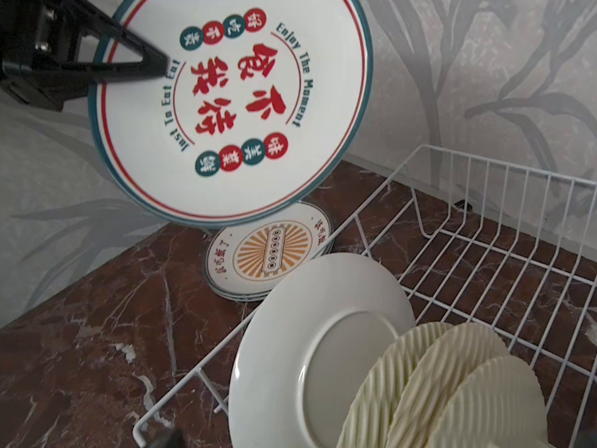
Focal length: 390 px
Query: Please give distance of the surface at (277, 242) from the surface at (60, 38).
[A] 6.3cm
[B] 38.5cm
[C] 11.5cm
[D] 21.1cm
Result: [B] 38.5cm
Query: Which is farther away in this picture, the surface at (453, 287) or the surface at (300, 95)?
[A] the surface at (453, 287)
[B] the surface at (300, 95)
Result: [A] the surface at (453, 287)
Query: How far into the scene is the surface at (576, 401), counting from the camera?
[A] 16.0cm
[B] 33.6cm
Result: [B] 33.6cm
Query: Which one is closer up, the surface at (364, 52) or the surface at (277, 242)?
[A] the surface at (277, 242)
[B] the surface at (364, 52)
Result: [B] the surface at (364, 52)
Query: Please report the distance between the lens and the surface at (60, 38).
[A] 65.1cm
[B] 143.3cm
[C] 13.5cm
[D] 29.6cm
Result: [D] 29.6cm
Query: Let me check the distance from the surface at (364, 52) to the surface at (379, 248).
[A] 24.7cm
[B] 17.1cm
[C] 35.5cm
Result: [C] 35.5cm
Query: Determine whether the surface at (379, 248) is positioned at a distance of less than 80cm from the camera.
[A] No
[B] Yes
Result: [B] Yes
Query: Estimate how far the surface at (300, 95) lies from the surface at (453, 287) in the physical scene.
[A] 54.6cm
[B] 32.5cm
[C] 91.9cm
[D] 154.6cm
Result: [B] 32.5cm
